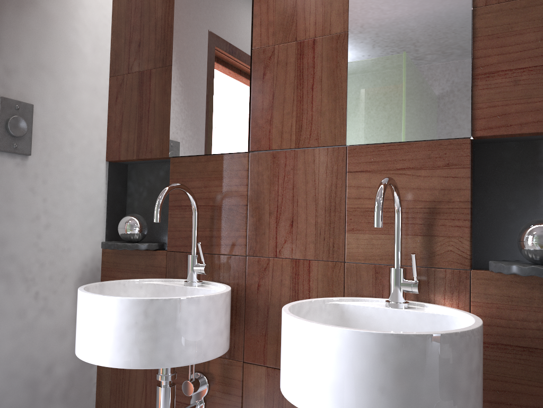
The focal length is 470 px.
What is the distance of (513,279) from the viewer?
42.4 inches

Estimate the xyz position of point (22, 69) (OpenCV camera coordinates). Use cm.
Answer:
(-78, -42, 147)

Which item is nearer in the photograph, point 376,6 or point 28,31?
point 376,6

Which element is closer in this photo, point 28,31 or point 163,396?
point 163,396

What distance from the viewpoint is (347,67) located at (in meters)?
1.30

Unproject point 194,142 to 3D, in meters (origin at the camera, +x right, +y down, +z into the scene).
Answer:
(-0.25, -0.20, 1.54)

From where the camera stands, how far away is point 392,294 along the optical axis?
1141 mm

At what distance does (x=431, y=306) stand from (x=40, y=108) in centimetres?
132

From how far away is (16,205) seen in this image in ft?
4.76

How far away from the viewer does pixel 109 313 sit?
1127mm

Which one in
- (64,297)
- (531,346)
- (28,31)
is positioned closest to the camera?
(531,346)

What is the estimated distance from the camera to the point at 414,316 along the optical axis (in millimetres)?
1100

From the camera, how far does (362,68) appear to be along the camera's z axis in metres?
1.28

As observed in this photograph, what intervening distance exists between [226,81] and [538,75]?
2.85ft

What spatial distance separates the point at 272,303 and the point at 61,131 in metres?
0.92

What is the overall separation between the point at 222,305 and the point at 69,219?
0.71 m

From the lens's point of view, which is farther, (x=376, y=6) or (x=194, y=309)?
(x=376, y=6)

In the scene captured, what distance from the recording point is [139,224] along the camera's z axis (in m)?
1.61

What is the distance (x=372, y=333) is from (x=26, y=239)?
116cm

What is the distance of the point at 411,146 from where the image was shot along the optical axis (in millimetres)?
1205

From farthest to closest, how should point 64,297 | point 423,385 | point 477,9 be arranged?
1. point 64,297
2. point 477,9
3. point 423,385

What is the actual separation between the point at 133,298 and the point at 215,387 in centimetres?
50

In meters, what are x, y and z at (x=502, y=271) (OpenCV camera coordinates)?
(0.50, 0.15, 1.02)
